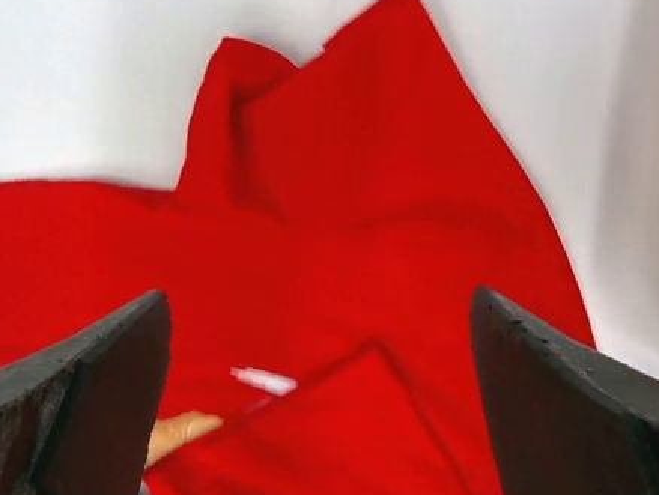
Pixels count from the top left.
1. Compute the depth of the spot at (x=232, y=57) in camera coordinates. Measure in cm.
It's roughly 33 centimeters from the lens.
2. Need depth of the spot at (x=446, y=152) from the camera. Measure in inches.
I'd estimate 13 inches.
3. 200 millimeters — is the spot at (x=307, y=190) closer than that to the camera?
no
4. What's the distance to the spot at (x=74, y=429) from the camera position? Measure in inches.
Maybe 4 inches.
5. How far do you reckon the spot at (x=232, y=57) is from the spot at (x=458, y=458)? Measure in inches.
Just about 11 inches.
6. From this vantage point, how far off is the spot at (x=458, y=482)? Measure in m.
Looks like 0.35 meters.
